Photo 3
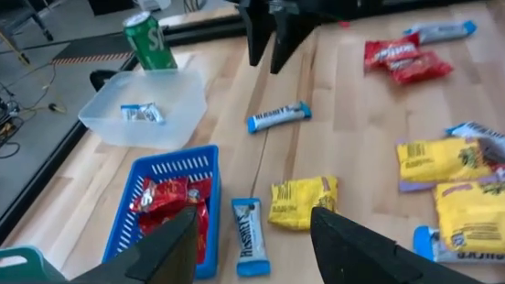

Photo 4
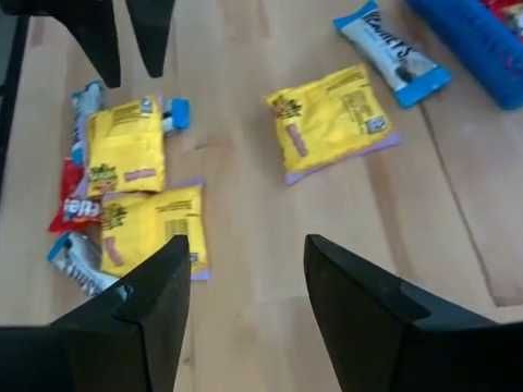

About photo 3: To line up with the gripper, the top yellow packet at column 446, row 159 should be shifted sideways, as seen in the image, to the left.
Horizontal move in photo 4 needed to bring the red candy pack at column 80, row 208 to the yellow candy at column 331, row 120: right.
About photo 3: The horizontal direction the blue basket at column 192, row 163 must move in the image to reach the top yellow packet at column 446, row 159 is right.
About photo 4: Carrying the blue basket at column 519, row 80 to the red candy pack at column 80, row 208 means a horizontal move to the left in the frame.
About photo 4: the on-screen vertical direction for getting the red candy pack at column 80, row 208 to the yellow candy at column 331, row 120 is up
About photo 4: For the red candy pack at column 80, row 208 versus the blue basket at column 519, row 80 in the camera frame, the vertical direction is down.
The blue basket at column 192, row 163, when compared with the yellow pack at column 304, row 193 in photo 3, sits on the left.
